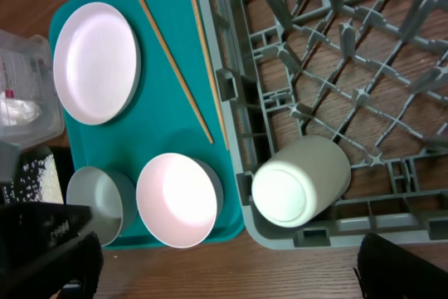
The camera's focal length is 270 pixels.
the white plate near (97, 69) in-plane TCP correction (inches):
8.5 to the left, 0.3 up
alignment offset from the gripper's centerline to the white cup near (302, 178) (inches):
2.1 to the right, 1.3 down
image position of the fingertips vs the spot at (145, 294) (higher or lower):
higher
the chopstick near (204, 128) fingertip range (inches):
10.7
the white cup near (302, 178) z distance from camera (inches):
7.9
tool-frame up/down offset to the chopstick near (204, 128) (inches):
2.1 down
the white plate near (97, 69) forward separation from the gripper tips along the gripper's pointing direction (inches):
14.8
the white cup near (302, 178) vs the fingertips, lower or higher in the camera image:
higher
